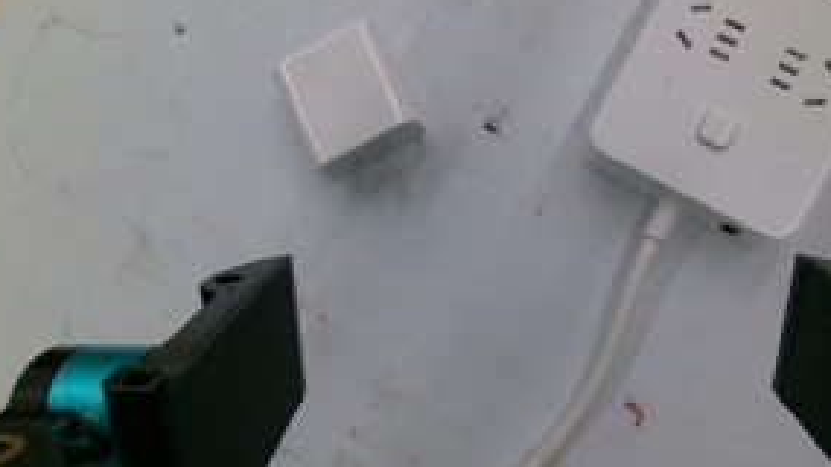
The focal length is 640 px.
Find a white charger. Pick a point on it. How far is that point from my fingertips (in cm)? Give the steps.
Where the fingertips would meet: pixel (540, 297), depth ≈ 11.2 cm
White charger: pixel (339, 86), depth ≈ 25.4 cm
Ahead = object depth - fingertip depth = 25.4 - 11.2 = 14.2 cm
Right of the fingertips ≈ -6.8 cm
Down from the fingertips ≈ -8.2 cm
Distance = sqrt(ahead^2 + right^2 + down^2) = sqrt(14.2^2 + (-6.8)^2 + (-8.2)^2) = 17.8 cm
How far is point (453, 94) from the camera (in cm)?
27.9
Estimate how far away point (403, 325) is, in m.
0.273
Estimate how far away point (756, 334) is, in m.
0.259
